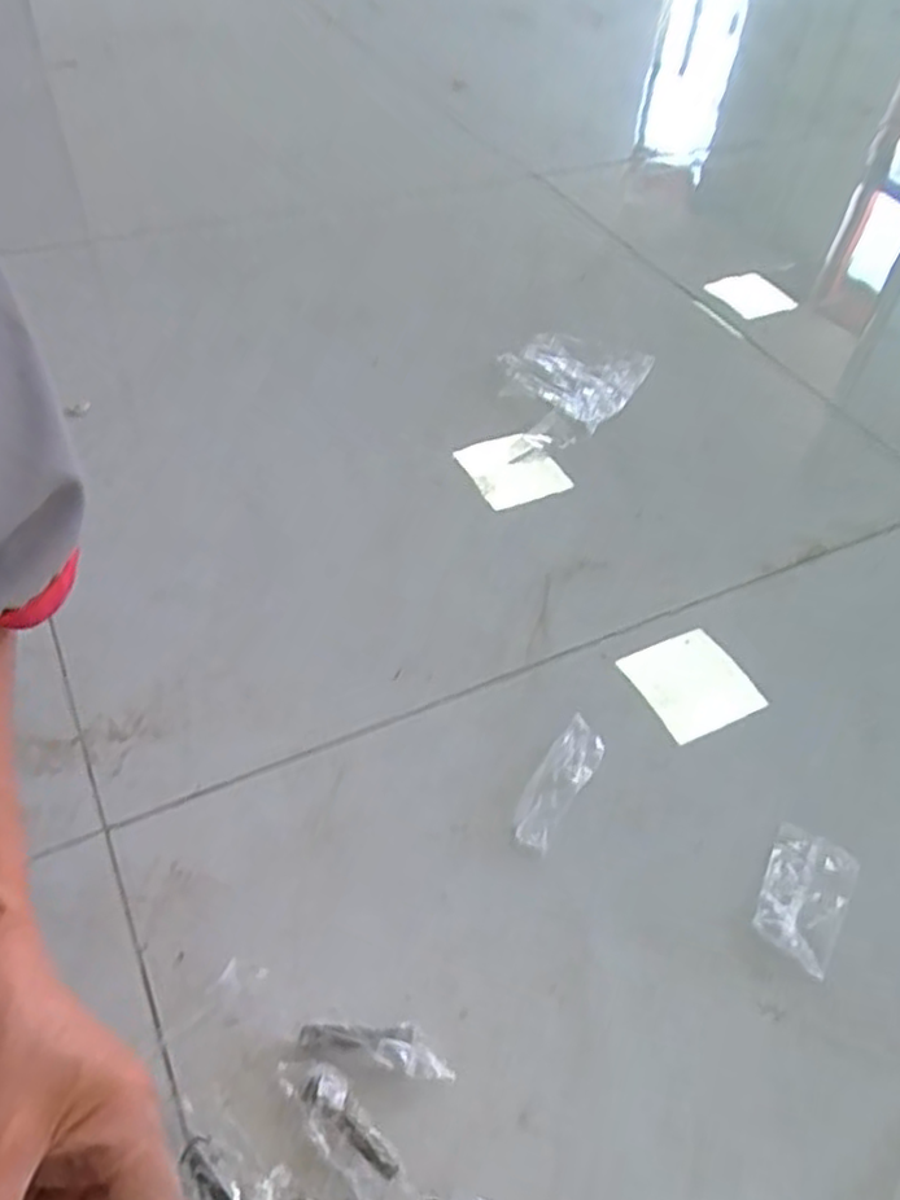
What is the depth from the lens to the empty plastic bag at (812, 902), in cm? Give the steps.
Edges: (827, 839), (788, 958)
True size across the view ≈ 7.9 cm
Apparent size = √((827 - 788)² + (958 - 839)²) = 125 px
Focal length ≈ 840 px
Distance = focal length × true size / apparent size = 840 × 7.9 / 125 = 53.1 cm
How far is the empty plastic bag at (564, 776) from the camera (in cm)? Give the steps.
Edges: (591, 728), (518, 846)
True size across the view ≈ 9.3 cm
Apparent size = √((591 - 518)² + (846 - 728)²) = 139 px
Distance = focal length × true size / apparent size = 840 × 9.3 / 139 = 56.2 cm
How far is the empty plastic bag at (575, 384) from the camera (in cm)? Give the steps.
Edges: (508, 351), (616, 416)
True size across the view ≈ 13.5 cm
Apparent size = √((616 - 508)² + (416 - 351)²) = 126 px
Distance = focal length × true size / apparent size = 840 × 13.5 / 126 = 90.0 cm
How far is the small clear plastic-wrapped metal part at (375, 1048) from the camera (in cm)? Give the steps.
Edges: (297, 1040), (454, 1076)
True size across the view ≈ 8.7 cm
Apparent size = √((454 - 297)² + (1076 - 1040)²) = 161 px
Distance = focal length × true size / apparent size = 840 × 8.7 / 161 = 45.4 cm
